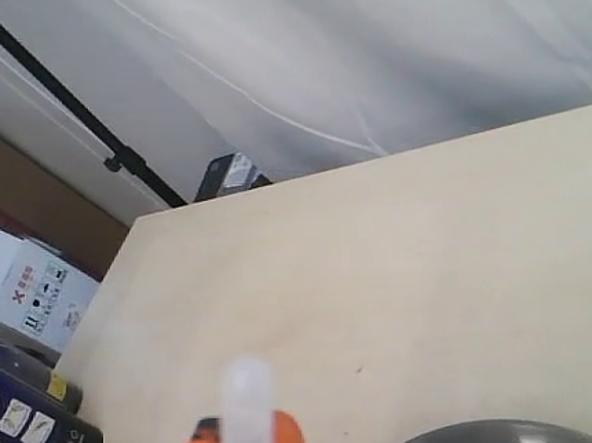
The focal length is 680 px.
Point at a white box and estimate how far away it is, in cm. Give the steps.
Location: (7, 277)
Edges: (1, 322), (41, 247)
Apparent span = sqrt((41 - 1)^2 + (322 - 247)^2) = 85 px
Real span: about 20.2 cm
Depth = focal length * real span / apparent span = 680 * 20.2 / 85 = 161.6 cm
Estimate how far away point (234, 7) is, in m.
0.670
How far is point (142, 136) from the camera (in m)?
1.283
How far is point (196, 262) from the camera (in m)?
0.819
